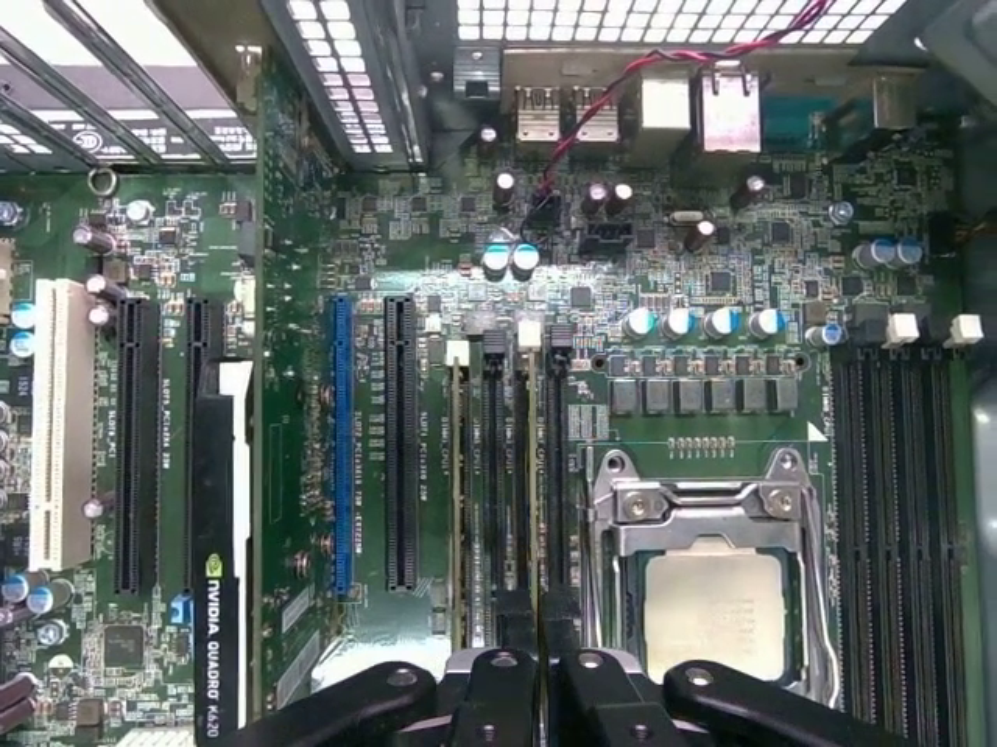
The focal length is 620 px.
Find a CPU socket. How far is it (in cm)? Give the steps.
Position in the image: (709, 592)
Edges: (583, 578), (826, 576)
Size in pixels = √((826 - 583)² + (578 - 576)²) = 243 px
Physical size ≈ 7.9 cm
Depth = focal length · physical size / size in pixels = 620 · 7.9 / 243 = 20.2 cm
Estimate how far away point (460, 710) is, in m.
0.097
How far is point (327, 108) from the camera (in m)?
0.158
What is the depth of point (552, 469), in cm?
19.4
